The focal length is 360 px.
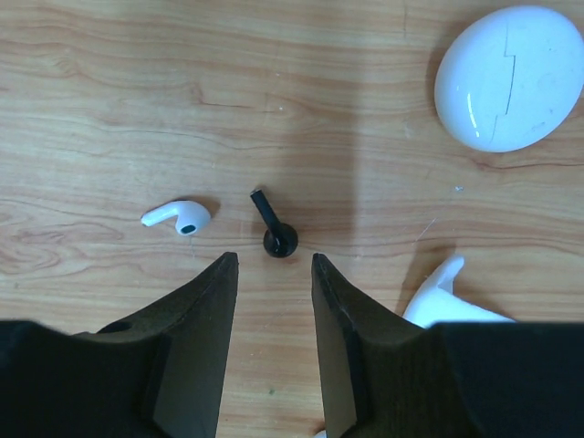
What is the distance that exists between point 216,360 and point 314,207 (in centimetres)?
8.1

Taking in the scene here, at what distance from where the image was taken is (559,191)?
156 millimetres

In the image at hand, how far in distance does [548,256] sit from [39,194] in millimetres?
243

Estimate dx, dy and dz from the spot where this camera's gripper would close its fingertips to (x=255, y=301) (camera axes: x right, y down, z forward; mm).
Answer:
(-11, 24, 33)

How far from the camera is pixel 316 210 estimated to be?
0.163 m

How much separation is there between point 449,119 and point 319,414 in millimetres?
178

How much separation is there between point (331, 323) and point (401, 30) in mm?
113

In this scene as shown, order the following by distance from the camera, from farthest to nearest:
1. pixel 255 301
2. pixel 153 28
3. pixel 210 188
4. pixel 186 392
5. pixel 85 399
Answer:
1. pixel 255 301
2. pixel 210 188
3. pixel 153 28
4. pixel 186 392
5. pixel 85 399

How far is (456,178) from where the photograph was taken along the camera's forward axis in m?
0.155

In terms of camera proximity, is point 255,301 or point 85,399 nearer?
point 85,399

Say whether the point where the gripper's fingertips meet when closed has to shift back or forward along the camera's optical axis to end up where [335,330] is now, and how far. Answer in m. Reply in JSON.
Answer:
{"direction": "back", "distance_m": 0.071}

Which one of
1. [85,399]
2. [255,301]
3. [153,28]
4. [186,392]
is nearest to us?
[85,399]

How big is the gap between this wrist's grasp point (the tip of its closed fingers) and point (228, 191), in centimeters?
3.9

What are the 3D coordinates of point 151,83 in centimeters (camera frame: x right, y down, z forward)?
(-5.6, -5.5, 14.5)

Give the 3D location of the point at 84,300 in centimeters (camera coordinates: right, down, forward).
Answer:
(-10.8, 4.4, 18.6)

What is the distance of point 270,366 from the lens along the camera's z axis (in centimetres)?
19.8

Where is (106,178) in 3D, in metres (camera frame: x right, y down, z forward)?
(-0.083, -0.017, 0.160)

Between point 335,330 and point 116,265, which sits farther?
point 116,265

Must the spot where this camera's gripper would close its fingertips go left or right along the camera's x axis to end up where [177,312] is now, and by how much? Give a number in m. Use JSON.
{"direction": "left", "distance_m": 0.020}

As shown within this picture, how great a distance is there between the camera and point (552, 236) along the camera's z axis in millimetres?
164

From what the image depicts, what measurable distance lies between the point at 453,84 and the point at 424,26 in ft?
0.087

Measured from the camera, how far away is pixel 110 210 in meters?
0.166

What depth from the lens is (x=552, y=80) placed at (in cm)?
12.1

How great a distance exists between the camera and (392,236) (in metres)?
0.166

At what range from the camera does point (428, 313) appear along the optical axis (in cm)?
16.4

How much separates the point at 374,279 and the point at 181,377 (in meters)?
0.122

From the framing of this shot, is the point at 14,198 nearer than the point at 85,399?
No
